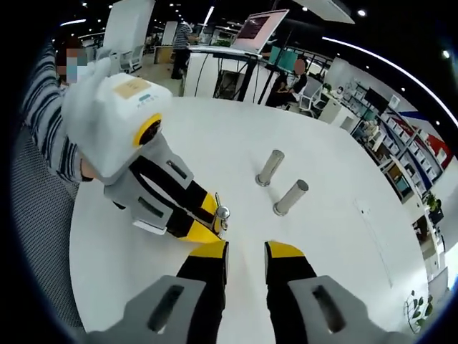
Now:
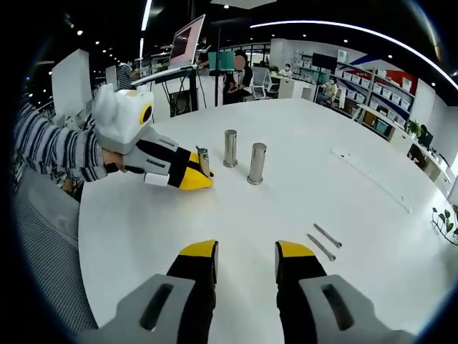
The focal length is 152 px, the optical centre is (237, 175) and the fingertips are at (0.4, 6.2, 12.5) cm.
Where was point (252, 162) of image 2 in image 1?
[287, 194]
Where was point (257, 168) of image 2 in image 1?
[288, 201]
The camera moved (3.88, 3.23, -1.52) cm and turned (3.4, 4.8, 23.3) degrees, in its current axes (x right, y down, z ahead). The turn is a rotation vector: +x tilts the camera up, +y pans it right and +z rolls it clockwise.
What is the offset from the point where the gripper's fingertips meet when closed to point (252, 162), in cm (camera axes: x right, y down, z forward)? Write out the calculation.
Match in image 1: (287, 194)
Lens distortion: too large to triangulate
Depth ~ 22.5 cm
Right of the camera = (x - centre x) * depth / focal length = (252 - 237) * 22.5 / 152 = 2.2 cm
Down from the camera = (y - centre y) * depth / focal length = (162 - 175) * 22.5 / 152 = -1.9 cm
From the fingertips = (right, down, depth) - fingertips = (2.2, -1.9, 22.5) - (0.4, 6.2, 12.5) = (1.8, -8.1, 10.0) cm
Between the fingers? no
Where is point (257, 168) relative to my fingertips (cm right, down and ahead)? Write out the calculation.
Match in image 1: (288, 201)
Lens distortion: too large to triangulate
Depth ~ 22.3 cm
Right of the camera = (x - centre x) * depth / focal length = (257 - 237) * 22.3 / 152 = 2.9 cm
Down from the camera = (y - centre y) * depth / focal length = (168 - 175) * 22.3 / 152 = -1.0 cm
From the fingertips = (right, down, depth) - fingertips = (2.9, -1.0, 22.3) - (0.4, 6.2, 12.5) = (2.5, -7.2, 9.8) cm
Between the fingers? no
